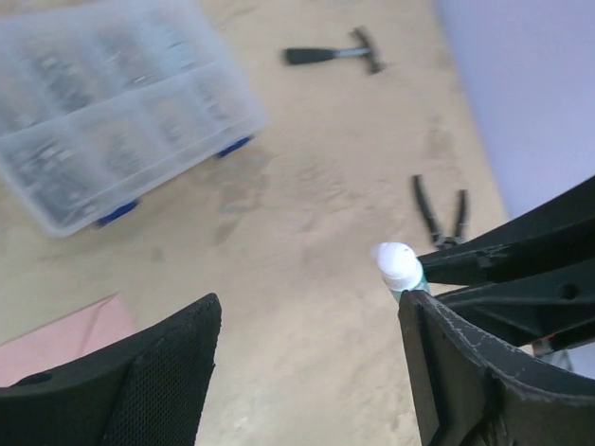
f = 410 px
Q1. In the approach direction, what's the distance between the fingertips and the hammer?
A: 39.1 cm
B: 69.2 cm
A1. A

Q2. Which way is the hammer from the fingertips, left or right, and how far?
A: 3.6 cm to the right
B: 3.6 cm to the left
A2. B

